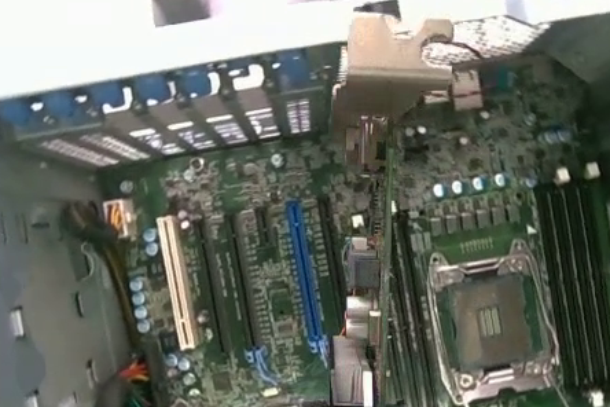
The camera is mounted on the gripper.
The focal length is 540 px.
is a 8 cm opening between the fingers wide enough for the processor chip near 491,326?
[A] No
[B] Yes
[B]
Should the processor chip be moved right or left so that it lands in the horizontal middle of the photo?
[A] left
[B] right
[A]
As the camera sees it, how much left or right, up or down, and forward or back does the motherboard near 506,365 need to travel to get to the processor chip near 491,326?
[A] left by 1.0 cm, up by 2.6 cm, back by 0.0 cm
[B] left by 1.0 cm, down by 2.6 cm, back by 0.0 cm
[A]
